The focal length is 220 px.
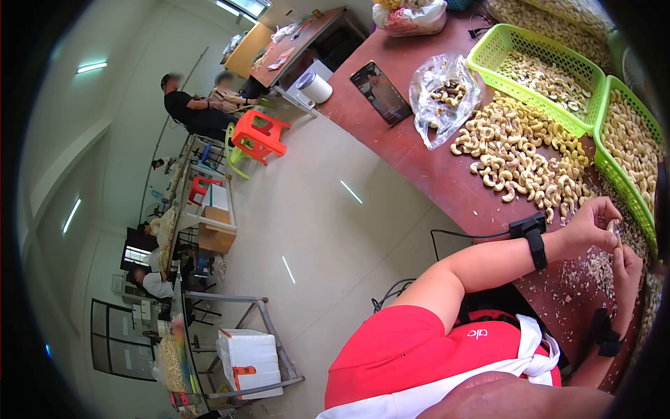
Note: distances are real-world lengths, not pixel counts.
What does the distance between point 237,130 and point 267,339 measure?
1.725 metres

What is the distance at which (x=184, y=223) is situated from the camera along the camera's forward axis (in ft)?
5.486

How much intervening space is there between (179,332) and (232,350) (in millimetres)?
346

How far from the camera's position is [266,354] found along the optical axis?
42.03 inches

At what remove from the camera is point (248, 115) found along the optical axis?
165.4 centimetres

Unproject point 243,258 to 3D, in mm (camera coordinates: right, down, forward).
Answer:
(-1033, 489, 1971)

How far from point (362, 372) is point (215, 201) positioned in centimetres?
281.4

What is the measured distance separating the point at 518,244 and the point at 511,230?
50 millimetres

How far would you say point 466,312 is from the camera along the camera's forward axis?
0.359 m

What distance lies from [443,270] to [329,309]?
1039 millimetres

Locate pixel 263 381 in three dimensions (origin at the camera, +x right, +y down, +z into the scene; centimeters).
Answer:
(-51.6, 107.5, 95.5)

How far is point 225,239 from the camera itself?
2.115 meters

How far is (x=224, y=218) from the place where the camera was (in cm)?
224.7

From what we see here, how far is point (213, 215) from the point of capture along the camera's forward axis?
6.974 ft

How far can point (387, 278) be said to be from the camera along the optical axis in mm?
995

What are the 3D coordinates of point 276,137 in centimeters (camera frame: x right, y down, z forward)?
(-64.8, -68.2, 187.0)

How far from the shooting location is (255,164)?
2.259m

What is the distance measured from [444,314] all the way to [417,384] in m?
0.111
